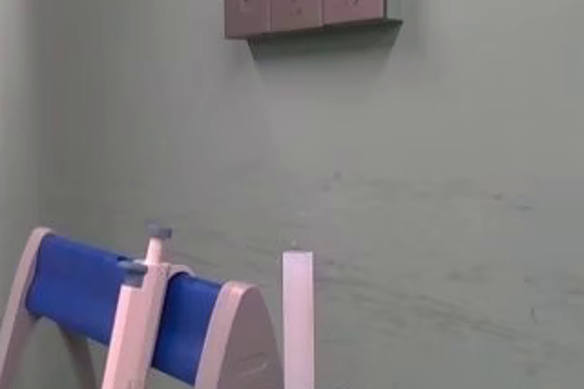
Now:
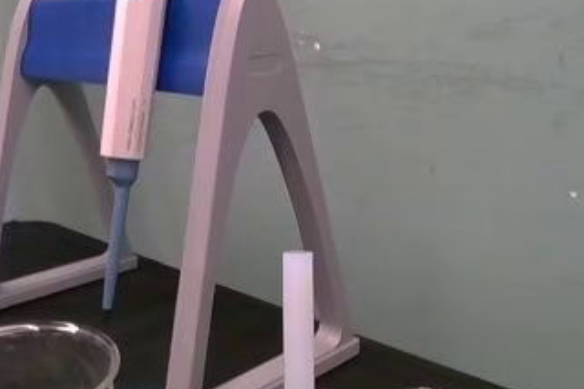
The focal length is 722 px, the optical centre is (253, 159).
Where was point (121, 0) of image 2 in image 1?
[125, 289]
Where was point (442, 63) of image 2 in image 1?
[423, 296]
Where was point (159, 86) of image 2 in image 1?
[154, 365]
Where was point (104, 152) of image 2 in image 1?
out of view
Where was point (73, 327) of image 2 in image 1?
out of view
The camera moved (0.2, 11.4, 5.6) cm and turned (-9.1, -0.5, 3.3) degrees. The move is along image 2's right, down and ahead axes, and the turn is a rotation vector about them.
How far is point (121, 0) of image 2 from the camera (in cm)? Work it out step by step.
Match in image 1: (125, 289)
Lens distortion: small
With the camera's turn undone = (125, 289) rotated by (9.1, 0.5, -3.3) degrees = (138, 180)
Shift in y = 180 - 0 = 180 px
Pixels from centre = 180 - 159 = 21 px
Depth = (focal length * move down - pixels from centre * move ahead) / shift = (722 * 11.4 - 21 * 5.6) / 180 = (8230.8 - 117.6) / 180 = 8113.2 / 180 = 45.1 cm
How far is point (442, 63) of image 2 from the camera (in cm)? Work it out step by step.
Match in image 1: (423, 296)
Lens distortion: small
With the camera's turn undone = (423, 296) rotated by (9.1, 0.5, -3.3) degrees = (431, 170)
Shift in y = 170 - 63 = 107 px
Pixels from centre = 170 - 159 = 11 px
Depth = (focal length * move down - pixels from centre * move ahead) / shift = (722 * 11.4 - 11 * 5.6) / 107 = (8230.8 - 61.6) / 107 = 8169.2 / 107 = 76.3 cm
